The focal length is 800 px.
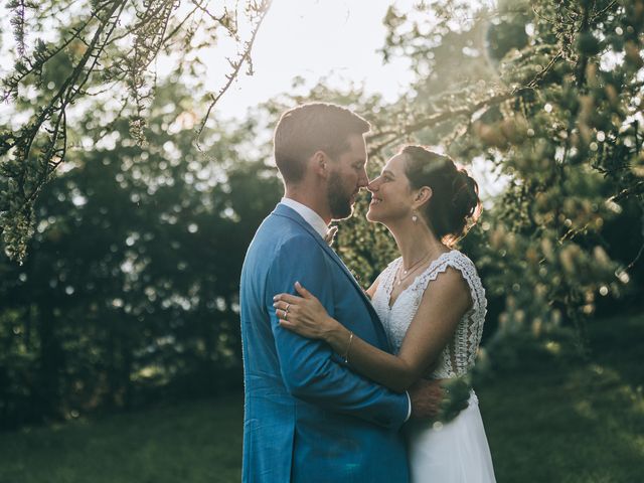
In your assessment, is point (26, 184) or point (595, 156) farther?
point (26, 184)

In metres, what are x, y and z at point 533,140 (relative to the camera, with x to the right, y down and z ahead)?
(0.42, -0.20, 1.58)

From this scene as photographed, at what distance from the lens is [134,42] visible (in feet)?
10.3

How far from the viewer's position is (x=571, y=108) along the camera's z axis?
137 cm

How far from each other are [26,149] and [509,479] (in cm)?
603

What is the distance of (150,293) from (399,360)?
38.4ft

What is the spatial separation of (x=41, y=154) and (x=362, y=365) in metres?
1.40

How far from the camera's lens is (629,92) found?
80.4 inches

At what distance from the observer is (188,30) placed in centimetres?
356

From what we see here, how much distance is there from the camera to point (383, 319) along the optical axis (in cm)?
321

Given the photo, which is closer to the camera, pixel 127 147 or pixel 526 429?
pixel 526 429

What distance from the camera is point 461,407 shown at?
4.60 ft

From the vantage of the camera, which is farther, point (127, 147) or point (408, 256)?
point (127, 147)

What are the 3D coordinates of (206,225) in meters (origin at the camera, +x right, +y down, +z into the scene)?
(-2.11, -0.29, 14.65)

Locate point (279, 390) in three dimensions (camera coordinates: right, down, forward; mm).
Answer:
(-140, 488, 2605)

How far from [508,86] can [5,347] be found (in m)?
10.5

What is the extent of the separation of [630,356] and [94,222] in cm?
923

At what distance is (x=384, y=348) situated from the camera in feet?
9.20

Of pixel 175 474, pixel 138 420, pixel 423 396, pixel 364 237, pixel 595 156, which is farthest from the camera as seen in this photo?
pixel 138 420

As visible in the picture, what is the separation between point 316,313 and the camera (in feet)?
8.02

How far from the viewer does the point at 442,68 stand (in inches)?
272

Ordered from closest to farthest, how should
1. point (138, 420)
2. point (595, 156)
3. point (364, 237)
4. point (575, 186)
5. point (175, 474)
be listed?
point (575, 186) → point (595, 156) → point (364, 237) → point (175, 474) → point (138, 420)

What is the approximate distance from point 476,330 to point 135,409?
1198 centimetres
